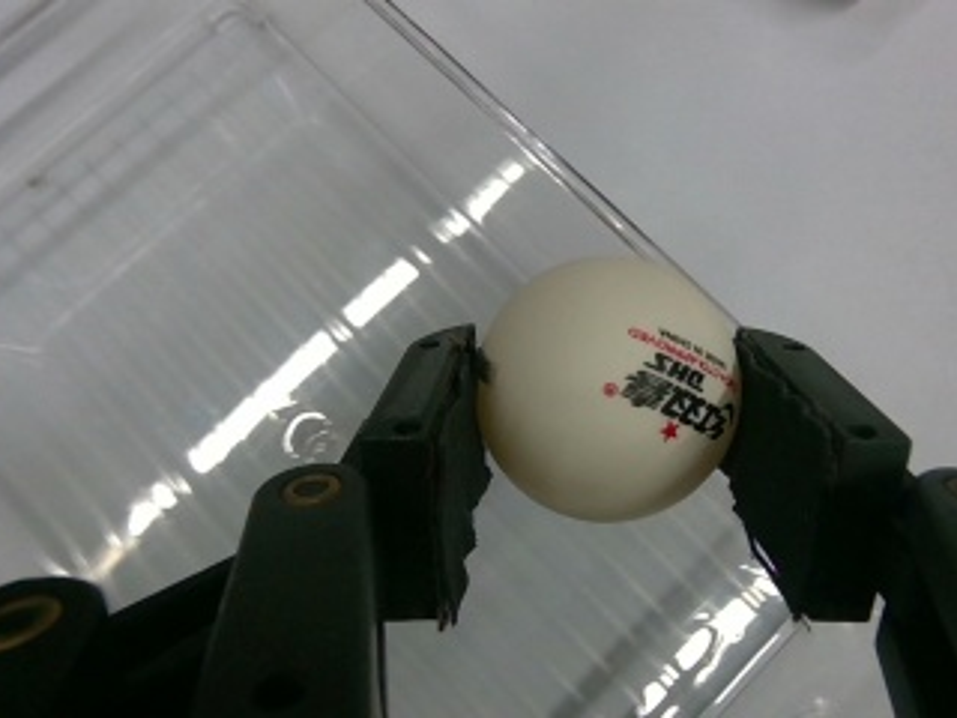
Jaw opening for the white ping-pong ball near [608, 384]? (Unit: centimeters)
Roughly 3.7 cm

